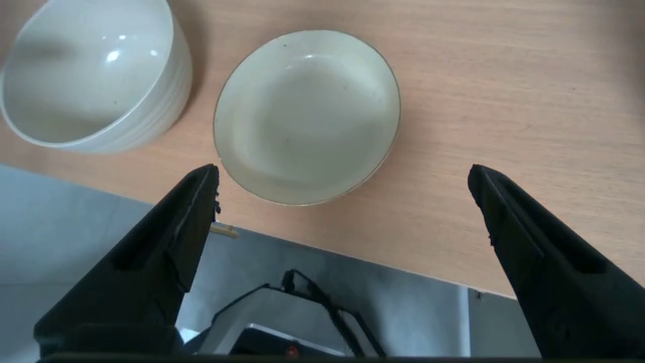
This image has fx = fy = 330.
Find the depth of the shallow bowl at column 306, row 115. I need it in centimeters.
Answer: 27.5 centimeters from the camera.
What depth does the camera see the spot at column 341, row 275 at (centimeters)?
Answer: 96.1 centimeters or so.
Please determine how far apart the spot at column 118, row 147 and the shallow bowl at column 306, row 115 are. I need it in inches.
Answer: Close to 6.0 inches.
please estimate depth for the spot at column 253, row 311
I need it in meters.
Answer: I'd say 0.905 meters.
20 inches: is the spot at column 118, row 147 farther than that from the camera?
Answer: no
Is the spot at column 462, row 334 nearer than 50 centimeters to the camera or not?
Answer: no
